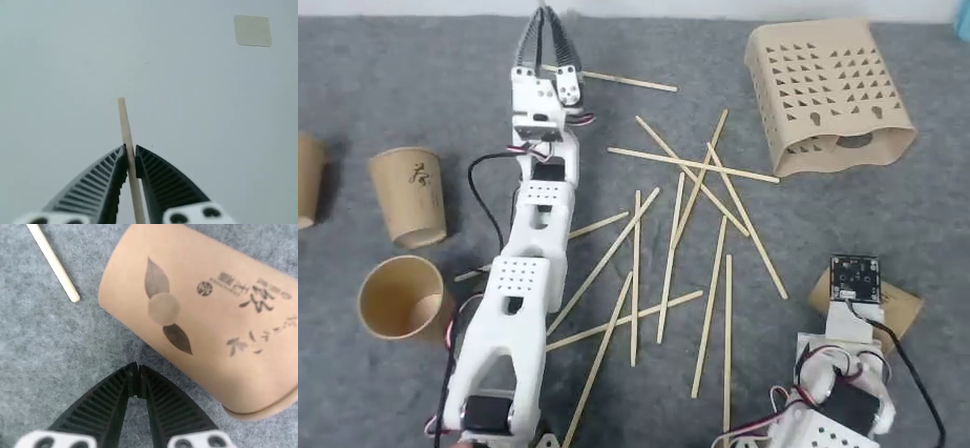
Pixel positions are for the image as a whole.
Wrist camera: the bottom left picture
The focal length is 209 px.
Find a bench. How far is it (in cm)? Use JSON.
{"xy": [41, 364], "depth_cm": 12.5}
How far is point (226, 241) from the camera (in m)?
0.146
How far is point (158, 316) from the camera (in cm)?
8.6
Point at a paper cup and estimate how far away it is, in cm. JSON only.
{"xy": [200, 317], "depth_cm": 8.0}
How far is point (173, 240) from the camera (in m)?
0.082
